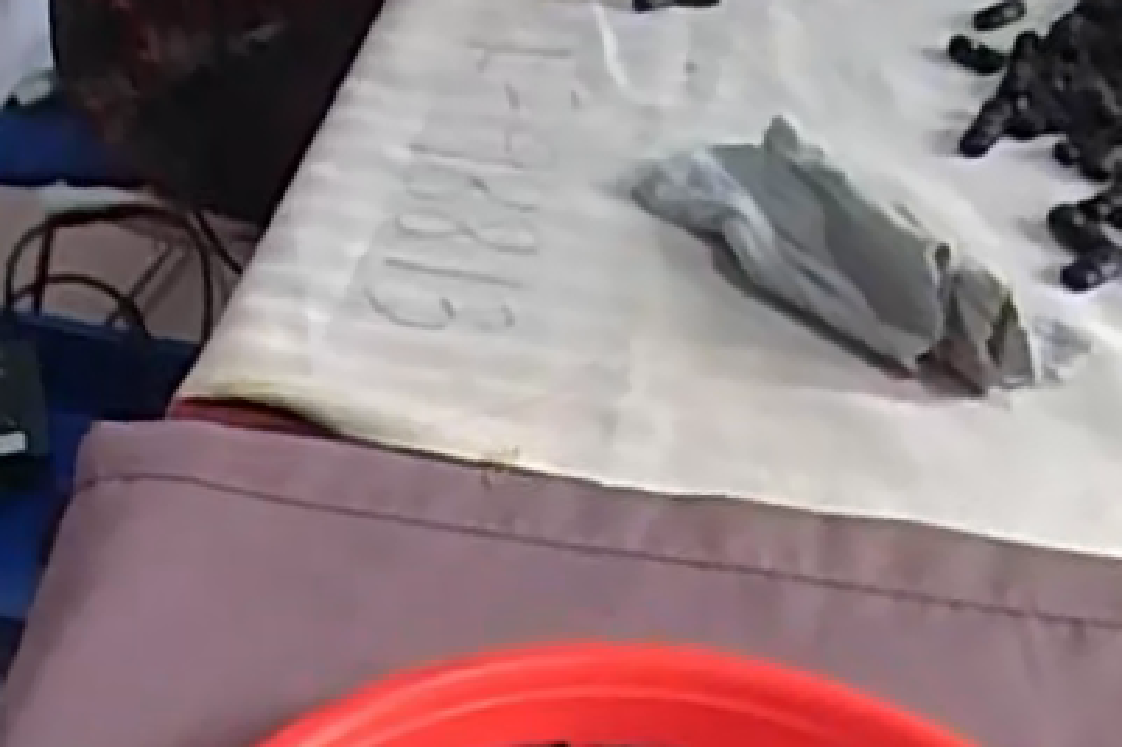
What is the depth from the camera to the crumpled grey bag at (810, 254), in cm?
65.5
